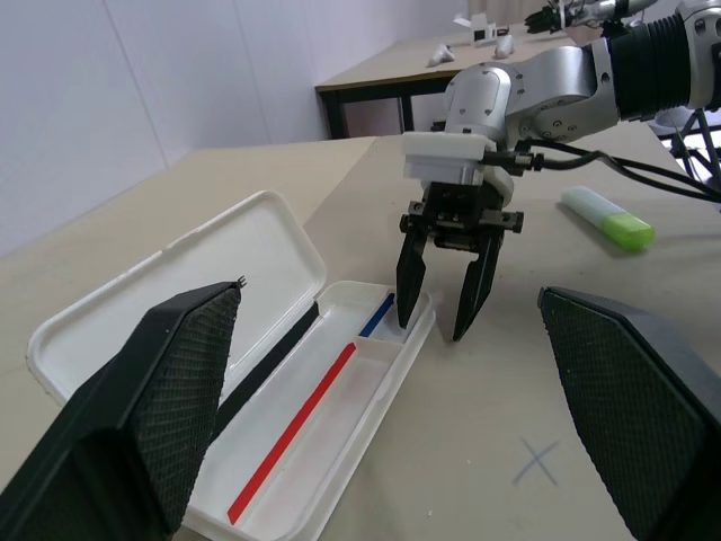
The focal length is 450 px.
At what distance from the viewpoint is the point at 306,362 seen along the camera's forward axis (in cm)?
30.1

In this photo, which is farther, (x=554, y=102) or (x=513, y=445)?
(x=554, y=102)

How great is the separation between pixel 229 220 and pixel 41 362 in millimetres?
131

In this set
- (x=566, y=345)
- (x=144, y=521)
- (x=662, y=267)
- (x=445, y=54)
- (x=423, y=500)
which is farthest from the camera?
(x=445, y=54)

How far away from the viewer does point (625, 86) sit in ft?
0.892

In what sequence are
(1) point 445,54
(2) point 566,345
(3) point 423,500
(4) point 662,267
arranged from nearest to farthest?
(2) point 566,345
(3) point 423,500
(4) point 662,267
(1) point 445,54

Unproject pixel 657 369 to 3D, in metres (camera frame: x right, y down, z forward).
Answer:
(0.044, 0.014, 0.065)

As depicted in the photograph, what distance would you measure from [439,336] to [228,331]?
0.222 metres

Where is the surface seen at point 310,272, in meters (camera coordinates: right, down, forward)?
(-0.039, -0.001, 0.342)

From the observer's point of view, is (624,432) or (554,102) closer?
(624,432)

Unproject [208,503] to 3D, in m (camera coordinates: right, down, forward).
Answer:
(-0.076, 0.114, 0.218)

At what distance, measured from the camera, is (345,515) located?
201 millimetres

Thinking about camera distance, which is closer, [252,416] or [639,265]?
[252,416]

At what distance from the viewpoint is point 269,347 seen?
29.8 centimetres

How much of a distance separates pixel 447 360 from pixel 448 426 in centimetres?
5.3

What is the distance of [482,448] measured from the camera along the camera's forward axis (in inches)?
8.66

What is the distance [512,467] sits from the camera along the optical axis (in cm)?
20.9

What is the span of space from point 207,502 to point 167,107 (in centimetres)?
78.5

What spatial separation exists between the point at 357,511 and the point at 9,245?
643mm

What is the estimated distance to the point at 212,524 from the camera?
7.89 inches

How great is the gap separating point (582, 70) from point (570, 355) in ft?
0.831

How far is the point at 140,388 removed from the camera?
6.1 centimetres

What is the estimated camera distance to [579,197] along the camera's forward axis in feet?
1.341
